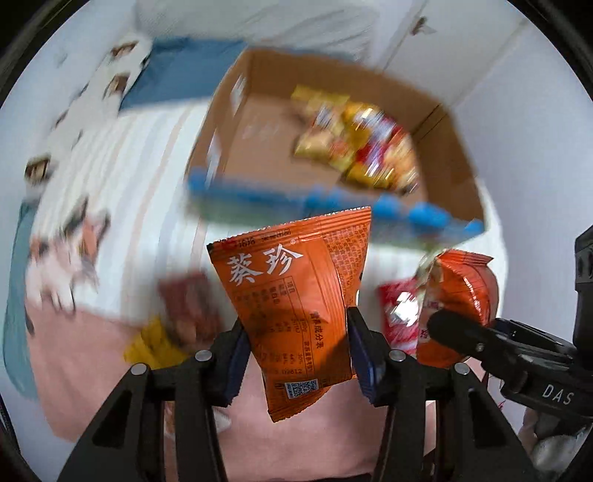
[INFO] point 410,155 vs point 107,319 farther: point 410,155
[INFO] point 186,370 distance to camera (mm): 64
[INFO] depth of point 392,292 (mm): 271
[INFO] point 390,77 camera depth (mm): 259
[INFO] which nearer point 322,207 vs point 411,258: point 322,207
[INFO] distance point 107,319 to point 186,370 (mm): 252
